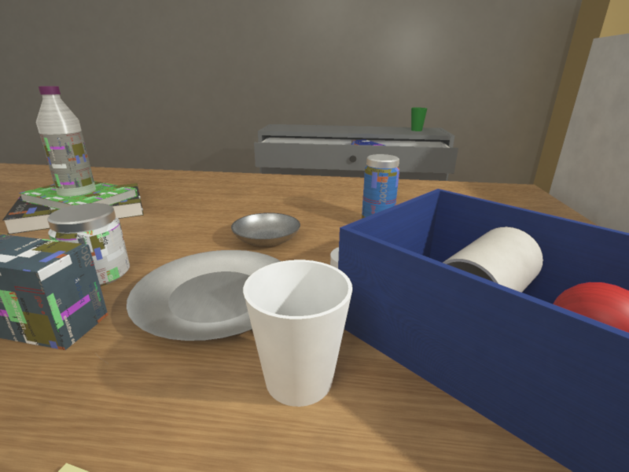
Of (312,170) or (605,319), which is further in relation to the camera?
(312,170)

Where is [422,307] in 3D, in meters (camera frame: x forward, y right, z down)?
(0.318, 0.095, 0.063)

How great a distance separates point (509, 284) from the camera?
33.4 cm

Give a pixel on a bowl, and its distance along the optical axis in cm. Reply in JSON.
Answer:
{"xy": [266, 229], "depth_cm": 64.9}

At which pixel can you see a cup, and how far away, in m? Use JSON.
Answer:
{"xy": [298, 340], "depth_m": 0.268}

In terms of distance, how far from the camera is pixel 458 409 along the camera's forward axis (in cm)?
31.0

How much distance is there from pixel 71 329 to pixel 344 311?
0.963 feet

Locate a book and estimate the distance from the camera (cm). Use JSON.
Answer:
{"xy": [96, 196], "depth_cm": 68.8}

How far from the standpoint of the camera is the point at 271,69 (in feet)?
8.448

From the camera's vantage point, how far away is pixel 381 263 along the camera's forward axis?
33.8 cm

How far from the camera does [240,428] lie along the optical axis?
29.1 cm

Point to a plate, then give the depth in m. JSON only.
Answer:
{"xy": [196, 296], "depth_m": 0.455}

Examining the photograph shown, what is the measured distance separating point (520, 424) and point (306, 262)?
215 mm

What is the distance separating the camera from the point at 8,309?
0.363 metres

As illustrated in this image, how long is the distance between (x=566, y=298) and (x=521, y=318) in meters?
0.104

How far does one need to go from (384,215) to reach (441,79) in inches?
97.36

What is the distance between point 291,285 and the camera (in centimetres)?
34.1

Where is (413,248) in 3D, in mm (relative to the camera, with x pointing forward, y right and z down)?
(480, 132, 16)

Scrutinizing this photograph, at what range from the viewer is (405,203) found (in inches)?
17.11

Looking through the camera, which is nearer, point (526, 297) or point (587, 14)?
point (526, 297)

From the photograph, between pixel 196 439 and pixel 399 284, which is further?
pixel 399 284
